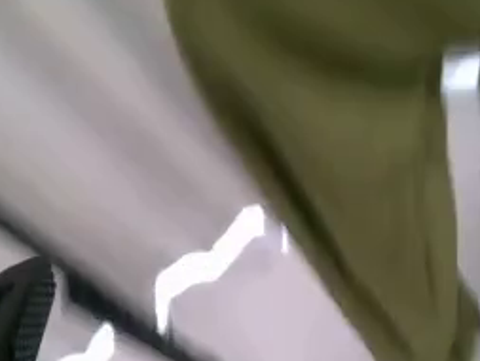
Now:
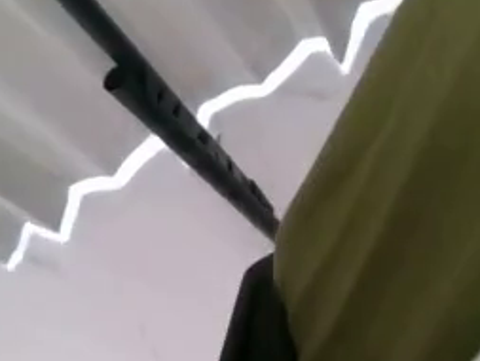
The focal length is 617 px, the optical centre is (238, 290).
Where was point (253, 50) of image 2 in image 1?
[198, 231]
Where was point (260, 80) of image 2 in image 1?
[210, 255]
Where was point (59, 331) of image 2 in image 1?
out of view
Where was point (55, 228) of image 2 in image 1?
out of view
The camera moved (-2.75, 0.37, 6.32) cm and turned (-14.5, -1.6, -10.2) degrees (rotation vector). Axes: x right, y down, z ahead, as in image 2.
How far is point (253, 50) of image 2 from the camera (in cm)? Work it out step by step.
Match in image 1: (198, 231)
Lens distortion: small
Without the rotation = (198, 231) rotated by (14.5, 1.6, 10.2) degrees = (240, 62)
Parallax in x = 240 - 253 = -13 px
Pixels from centre = 240 - 238 = 2 px
Depth = (focal length * move right - pixels from centre * move ahead) / parallax = (617 * (-2.75) - 2 * 6.32) / (-13) = (-1696.75 - 12.64) / (-13) = -1709.39 / (-13) = 131.5 cm
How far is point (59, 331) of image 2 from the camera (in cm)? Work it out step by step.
Match in image 1: out of view, so can't triangulate
Estimated depth ~ 141.8 cm
